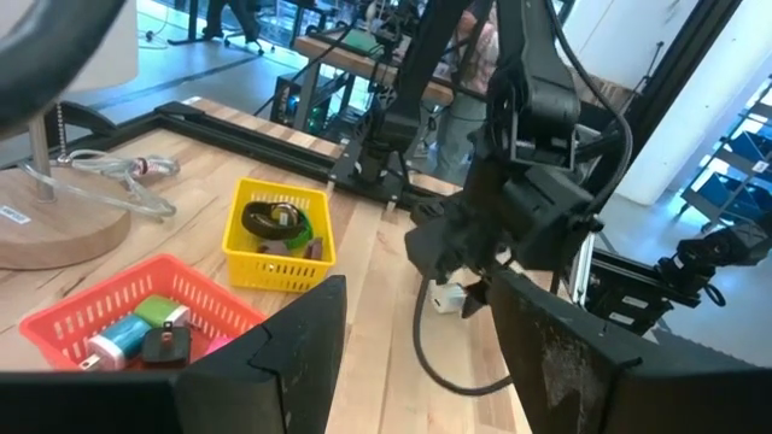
To line the tool tip up with the orange bin at <60, 327>, do you move up or down in the image?
down
How far is the orange bin at <60, 327> laterally from where the fingertips are in centimetres?
24.4cm left
How far does the hand need to go straight ahead to be even with the orange bin at <60, 327> in centimetres?
~13.5cm
my fingertips and the yellow bin at <261, 271>: how far apart in centimetres?
~32.8cm
